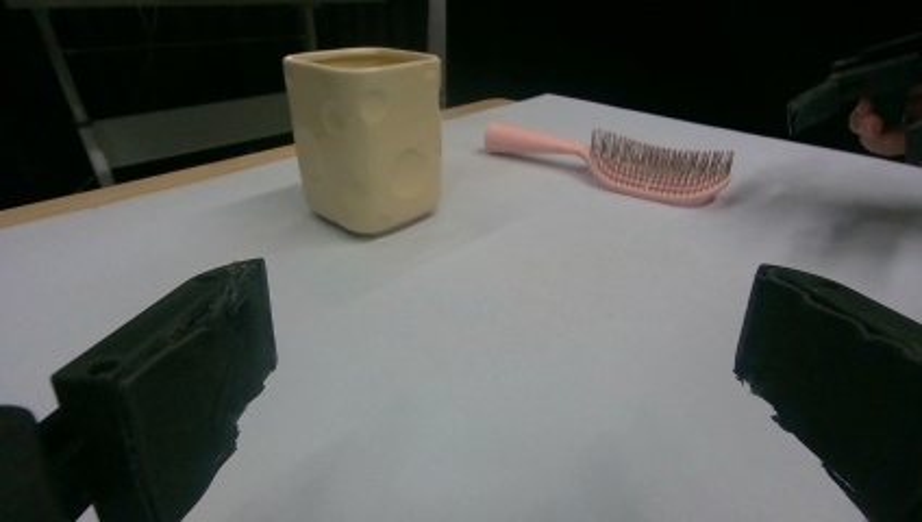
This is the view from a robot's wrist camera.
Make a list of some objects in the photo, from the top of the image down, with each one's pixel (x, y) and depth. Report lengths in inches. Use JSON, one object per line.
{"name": "beige ceramic cup", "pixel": [366, 122], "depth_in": 10.9}
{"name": "pink hairbrush", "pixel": [625, 166], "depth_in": 16.4}

